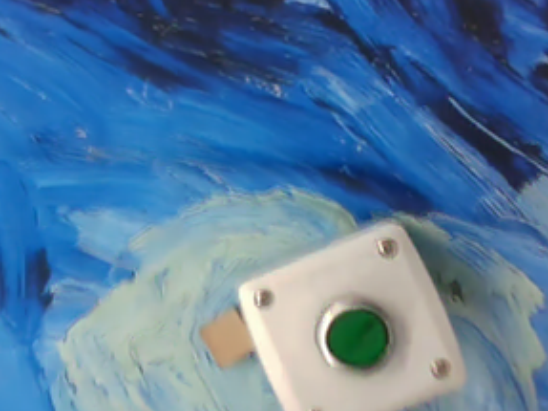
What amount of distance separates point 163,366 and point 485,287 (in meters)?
0.151

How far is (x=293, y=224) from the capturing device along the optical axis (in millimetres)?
399

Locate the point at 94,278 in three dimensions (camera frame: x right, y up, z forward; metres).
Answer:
(-0.083, -0.034, 0.392)

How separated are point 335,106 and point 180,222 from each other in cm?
8.9

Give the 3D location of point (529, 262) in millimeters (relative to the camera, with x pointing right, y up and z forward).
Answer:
(115, -26, 407)

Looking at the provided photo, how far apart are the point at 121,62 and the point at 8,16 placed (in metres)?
0.057

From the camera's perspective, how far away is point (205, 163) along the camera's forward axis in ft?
1.301

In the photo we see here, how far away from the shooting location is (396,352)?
1.083 ft

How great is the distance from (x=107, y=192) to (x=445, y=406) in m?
0.182

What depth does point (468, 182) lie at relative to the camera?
1.330ft

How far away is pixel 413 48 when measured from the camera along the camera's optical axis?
404 millimetres

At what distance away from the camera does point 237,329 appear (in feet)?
1.283

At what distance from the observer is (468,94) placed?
0.406 meters

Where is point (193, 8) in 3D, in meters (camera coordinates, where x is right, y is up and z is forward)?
(-0.037, 0.091, 0.398)

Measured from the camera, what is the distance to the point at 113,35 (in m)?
0.395

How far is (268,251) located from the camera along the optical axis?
0.398m

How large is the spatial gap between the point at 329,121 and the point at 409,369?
125mm

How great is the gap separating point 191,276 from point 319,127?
3.56 inches
